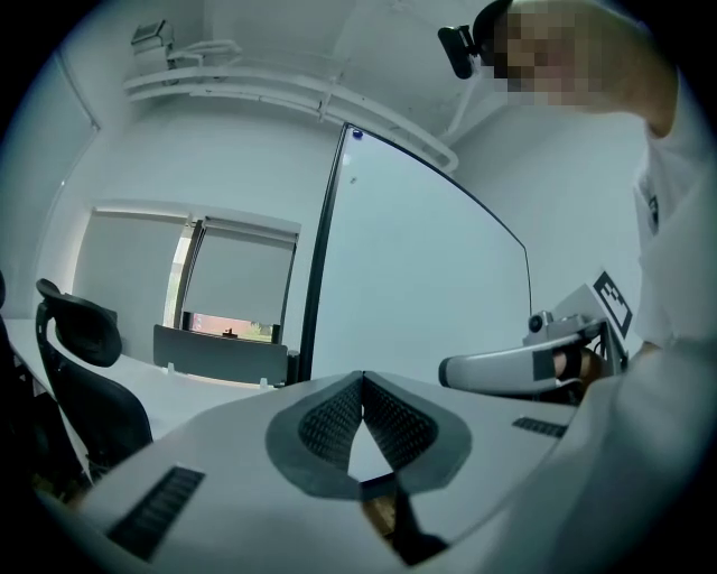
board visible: Yes.
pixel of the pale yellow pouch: Not in frame.
